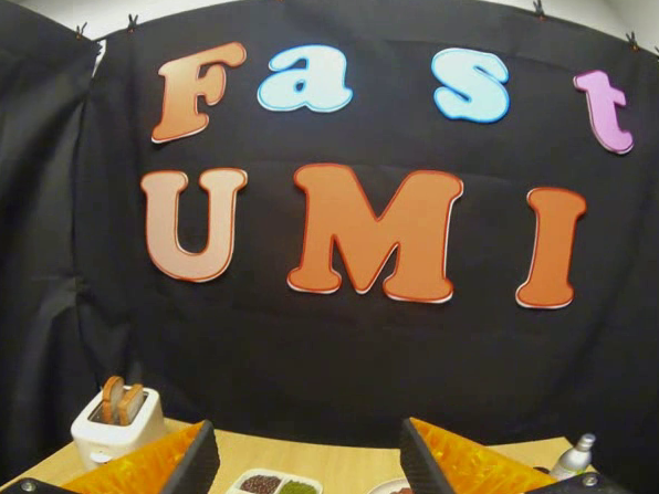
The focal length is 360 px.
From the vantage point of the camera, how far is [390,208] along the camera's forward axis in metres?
0.760

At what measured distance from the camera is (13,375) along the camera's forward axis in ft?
2.266

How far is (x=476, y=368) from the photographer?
2.457ft

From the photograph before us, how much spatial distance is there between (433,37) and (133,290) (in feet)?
3.626

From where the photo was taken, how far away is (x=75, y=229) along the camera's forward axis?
916 mm

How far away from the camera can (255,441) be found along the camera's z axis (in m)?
0.699

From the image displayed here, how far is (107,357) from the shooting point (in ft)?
3.018

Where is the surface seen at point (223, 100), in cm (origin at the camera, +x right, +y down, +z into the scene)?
(-25.8, -42.9, 81.7)

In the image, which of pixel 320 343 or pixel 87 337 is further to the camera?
pixel 87 337

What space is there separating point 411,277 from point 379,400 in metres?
0.348

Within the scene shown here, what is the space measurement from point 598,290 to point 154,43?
1446mm

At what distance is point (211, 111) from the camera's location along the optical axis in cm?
82.3

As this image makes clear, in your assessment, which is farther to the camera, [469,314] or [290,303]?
[290,303]

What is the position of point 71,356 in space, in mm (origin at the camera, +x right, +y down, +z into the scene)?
(-801, 372, 868)

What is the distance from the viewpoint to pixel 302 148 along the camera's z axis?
79.0cm

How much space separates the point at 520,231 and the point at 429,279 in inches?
9.46

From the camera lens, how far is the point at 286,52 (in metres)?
0.790

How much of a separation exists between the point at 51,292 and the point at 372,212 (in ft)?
3.112

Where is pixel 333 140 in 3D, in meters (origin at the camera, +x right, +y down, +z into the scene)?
(0.010, -0.272, 0.777)

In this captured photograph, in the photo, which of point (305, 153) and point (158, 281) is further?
point (158, 281)

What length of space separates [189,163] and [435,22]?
0.757 metres
